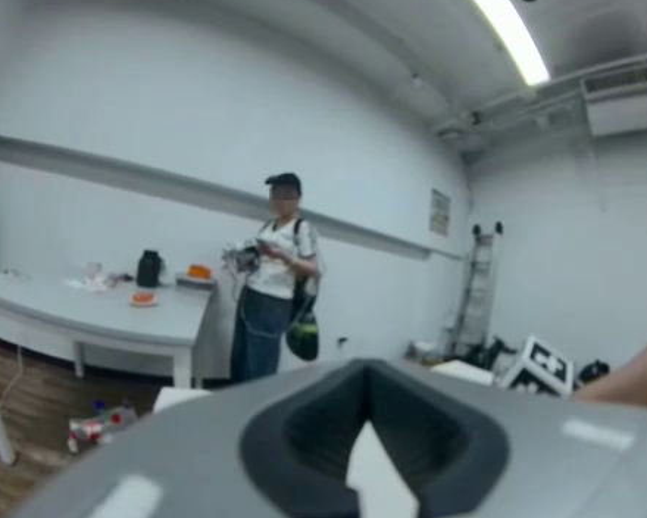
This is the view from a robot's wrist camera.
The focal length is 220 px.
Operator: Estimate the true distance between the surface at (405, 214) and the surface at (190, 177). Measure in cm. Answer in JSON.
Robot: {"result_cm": 199.8}
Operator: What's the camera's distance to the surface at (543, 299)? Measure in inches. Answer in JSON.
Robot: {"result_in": 69.7}
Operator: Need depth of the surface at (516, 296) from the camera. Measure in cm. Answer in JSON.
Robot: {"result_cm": 205.6}
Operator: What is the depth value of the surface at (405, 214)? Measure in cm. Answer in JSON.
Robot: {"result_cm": 226.1}
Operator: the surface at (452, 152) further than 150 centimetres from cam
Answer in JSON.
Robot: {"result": true}
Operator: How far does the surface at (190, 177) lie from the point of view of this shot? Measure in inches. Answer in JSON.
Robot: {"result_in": 55.4}
